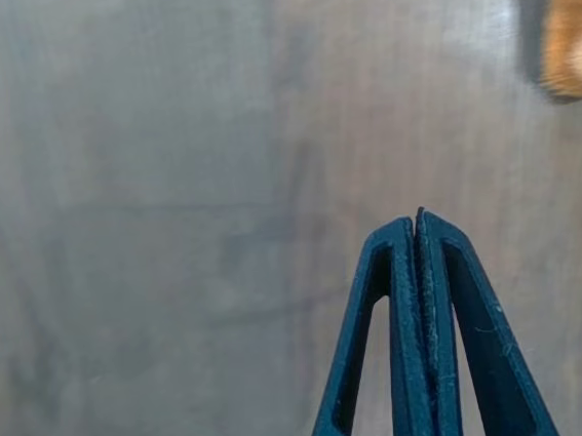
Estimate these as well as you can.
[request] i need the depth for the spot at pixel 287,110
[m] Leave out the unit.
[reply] 0.354
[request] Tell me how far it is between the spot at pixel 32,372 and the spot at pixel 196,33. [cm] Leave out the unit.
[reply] 23.0
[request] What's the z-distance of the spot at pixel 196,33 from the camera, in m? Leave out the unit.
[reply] 0.349
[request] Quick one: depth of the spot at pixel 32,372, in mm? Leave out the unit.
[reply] 415
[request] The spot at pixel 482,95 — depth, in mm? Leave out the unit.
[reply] 339
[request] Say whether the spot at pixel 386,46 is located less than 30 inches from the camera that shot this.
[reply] Yes
